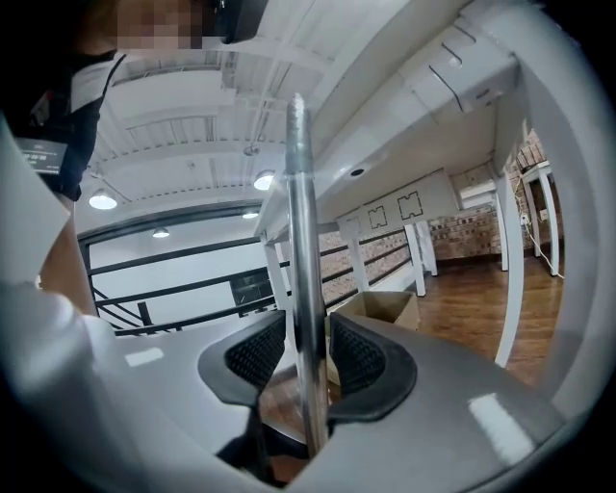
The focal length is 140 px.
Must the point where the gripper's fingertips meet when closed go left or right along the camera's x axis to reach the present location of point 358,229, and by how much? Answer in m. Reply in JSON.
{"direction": "right", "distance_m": 0.226}

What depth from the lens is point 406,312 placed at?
0.49 m

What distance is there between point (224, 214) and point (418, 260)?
145.5 cm

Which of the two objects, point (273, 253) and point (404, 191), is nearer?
point (404, 191)

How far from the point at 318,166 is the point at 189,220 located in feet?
2.67

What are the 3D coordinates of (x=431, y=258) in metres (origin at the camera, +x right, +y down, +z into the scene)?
(1.350, 0.178, 1.312)

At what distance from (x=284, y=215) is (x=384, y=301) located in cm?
72.3

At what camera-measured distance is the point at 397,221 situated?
1.460 feet

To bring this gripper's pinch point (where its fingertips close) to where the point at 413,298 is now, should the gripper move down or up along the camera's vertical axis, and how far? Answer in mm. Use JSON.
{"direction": "down", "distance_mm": 201}

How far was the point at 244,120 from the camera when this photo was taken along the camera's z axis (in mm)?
1975

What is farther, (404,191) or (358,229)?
(358,229)

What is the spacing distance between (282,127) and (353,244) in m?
2.85

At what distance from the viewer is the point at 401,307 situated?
2.095ft

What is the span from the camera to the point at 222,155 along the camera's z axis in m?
2.28

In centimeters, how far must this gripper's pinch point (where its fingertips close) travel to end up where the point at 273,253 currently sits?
53.9

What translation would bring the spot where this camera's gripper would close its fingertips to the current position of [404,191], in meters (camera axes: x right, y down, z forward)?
(0.311, -0.216, 0.291)

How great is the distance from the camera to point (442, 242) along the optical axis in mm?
1420

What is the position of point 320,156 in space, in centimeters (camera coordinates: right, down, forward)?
(1.5, -11.1, 17.1)

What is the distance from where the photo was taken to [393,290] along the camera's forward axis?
117.5cm

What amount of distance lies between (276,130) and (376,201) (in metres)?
2.97

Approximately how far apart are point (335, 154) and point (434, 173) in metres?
0.35

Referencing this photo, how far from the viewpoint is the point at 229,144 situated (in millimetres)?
2279

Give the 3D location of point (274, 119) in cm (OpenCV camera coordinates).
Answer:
(-62.9, -224.5, 214.8)

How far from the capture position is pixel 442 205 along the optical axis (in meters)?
0.30
